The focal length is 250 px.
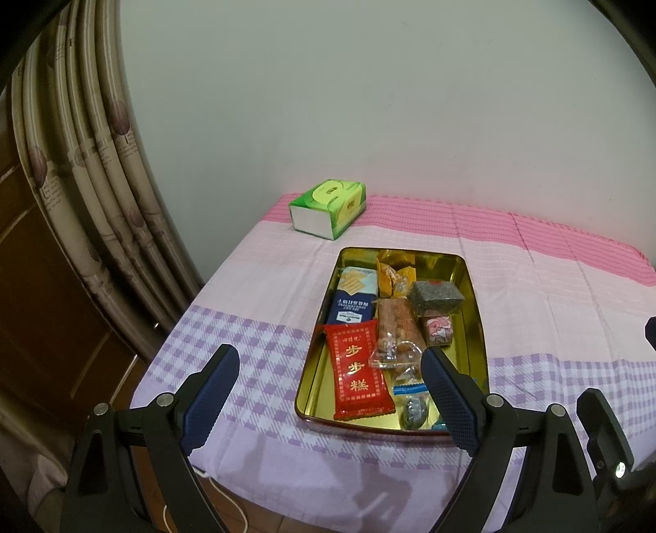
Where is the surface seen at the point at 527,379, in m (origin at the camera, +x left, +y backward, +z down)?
(-0.235, -0.212, 0.120)

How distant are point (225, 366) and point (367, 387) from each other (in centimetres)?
17.7

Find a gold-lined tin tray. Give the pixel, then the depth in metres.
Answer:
(320, 369), 0.267 metres

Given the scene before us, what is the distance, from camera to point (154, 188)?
73.1cm

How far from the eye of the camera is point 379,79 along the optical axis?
0.381 metres

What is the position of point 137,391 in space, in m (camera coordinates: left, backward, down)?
(0.264, -0.248, 0.156)

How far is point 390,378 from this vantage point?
0.244 meters

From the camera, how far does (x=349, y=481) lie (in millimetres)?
176

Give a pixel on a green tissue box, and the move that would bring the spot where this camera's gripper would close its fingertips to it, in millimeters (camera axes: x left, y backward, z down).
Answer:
(328, 207), offset (0, -287, -154)

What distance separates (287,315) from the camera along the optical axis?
0.333m

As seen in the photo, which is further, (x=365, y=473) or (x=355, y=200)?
(x=355, y=200)

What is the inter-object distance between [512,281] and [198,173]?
2.727 feet

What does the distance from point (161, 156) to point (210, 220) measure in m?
0.298

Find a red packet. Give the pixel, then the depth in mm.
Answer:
(357, 371), 244 mm

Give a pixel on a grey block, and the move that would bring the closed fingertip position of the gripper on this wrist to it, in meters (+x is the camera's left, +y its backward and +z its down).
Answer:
[436, 298], offset (-0.116, -0.124, -0.013)

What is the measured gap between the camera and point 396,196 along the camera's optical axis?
1.829ft

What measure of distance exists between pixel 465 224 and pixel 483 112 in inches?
9.82

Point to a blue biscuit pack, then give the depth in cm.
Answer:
(354, 301), 31.6 cm

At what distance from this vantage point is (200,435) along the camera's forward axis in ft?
0.209

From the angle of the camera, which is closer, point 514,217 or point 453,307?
point 453,307

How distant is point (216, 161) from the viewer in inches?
24.01

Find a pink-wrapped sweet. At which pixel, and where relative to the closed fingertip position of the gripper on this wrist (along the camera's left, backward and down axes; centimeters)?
(439, 330), offset (-12.4, -13.0, 2.4)

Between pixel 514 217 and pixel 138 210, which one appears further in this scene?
pixel 138 210
